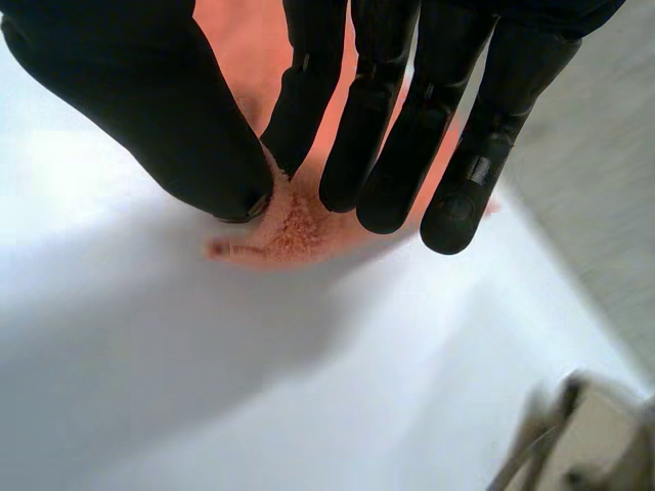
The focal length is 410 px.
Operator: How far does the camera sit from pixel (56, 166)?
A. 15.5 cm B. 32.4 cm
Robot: A
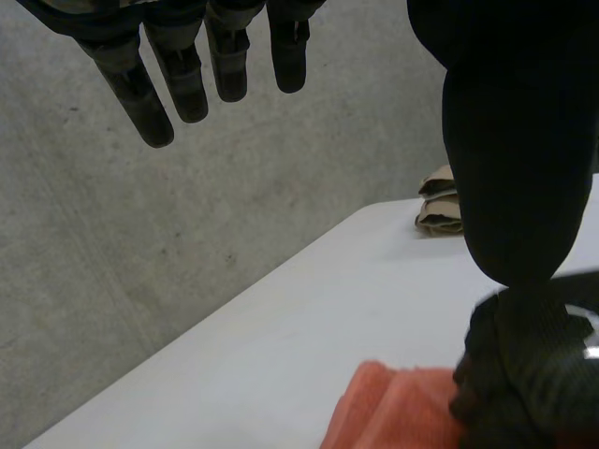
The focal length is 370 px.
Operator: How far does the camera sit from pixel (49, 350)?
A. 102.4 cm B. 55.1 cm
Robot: B
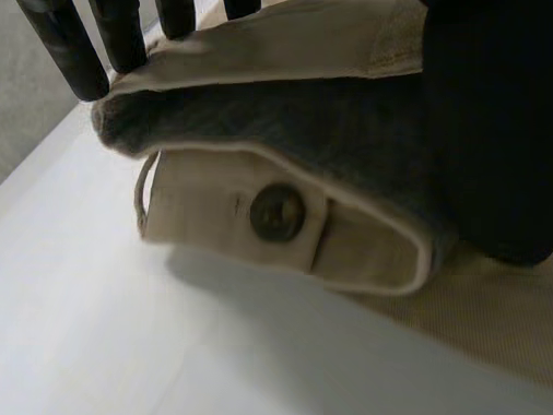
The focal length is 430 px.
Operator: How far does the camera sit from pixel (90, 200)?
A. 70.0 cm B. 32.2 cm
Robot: B
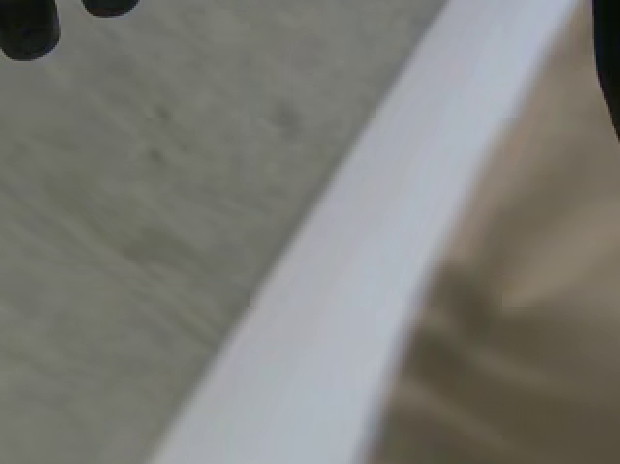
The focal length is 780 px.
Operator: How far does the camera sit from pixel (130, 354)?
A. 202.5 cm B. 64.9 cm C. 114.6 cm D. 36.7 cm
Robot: B
